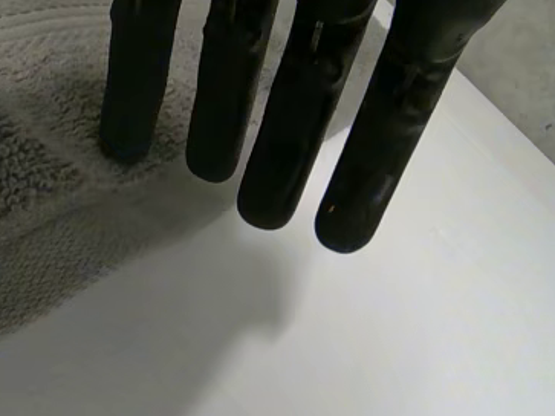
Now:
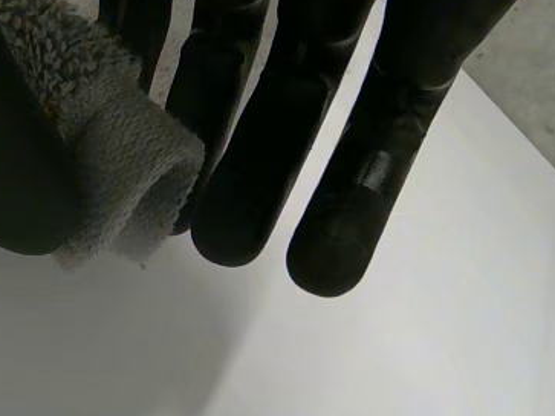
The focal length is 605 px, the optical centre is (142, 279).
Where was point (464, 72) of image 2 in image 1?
[531, 143]
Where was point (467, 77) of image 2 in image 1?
[535, 148]
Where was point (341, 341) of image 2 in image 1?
out of view
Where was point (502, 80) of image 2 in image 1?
out of view
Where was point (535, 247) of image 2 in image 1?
out of view
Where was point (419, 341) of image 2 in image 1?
out of view
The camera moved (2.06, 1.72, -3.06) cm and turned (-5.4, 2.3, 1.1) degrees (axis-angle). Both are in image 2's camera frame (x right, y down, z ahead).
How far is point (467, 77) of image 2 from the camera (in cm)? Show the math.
In image 1: (535, 148)
Lens distortion: small
With the camera's turn undone = (535, 148) rotated by (5.4, -2.3, -1.1) degrees = (508, 84)
Disparity in x = 508 - 467 = 41 px
Pixels from centre = 508 - 142 = 366 px
Depth = (focal length · move right - pixels from centre · move ahead) / disparity = (605 · 2.06 - 366 · (-3.06)) / 41 = (1246.3 - (-1119.96)) / 41 = 2366.26 / 41 = 57.7 cm
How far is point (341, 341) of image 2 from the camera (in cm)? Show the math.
In image 1: out of view, so can't triangulate
Estimated depth ≈ 21.0 cm
